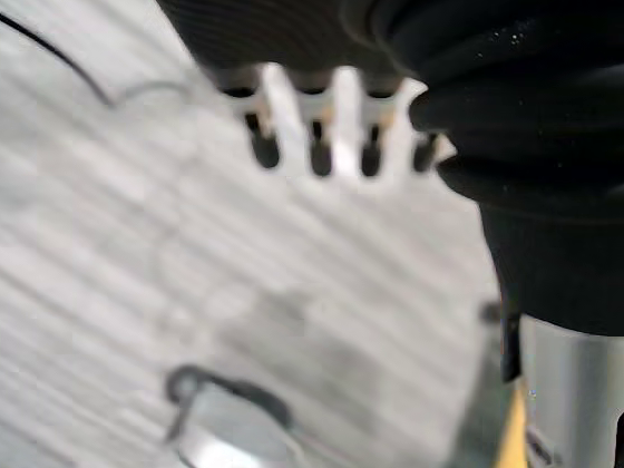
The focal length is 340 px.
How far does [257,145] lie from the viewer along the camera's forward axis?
169mm

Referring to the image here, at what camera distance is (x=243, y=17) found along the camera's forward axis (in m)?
0.085

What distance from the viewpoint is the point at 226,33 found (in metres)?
0.091

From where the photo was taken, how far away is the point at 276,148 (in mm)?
178

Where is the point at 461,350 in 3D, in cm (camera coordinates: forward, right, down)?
(59.9, 27.8, 21.5)

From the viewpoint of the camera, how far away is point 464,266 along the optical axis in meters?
0.662

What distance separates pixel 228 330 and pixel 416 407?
0.334 meters

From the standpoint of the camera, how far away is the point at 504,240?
0.065 m

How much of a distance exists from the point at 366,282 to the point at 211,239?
27.3cm

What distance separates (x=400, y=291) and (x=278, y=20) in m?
0.571

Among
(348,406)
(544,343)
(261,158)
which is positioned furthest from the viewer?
(348,406)

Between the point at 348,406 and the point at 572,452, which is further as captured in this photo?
the point at 348,406

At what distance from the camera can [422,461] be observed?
520mm

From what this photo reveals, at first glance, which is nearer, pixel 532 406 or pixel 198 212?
pixel 532 406

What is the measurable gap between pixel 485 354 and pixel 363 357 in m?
0.248

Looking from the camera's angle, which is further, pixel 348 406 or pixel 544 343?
pixel 348 406

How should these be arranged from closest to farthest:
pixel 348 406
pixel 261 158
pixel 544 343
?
1. pixel 544 343
2. pixel 261 158
3. pixel 348 406

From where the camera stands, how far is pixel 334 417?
50.8cm

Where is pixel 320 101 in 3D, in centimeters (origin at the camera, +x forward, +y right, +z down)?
(13.8, 0.4, -5.4)

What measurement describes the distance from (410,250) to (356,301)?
0.157m

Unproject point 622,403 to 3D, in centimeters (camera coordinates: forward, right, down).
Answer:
(6.0, 5.9, 3.3)

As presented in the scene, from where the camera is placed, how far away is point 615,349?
5.8cm

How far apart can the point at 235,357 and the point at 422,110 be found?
1.625 feet
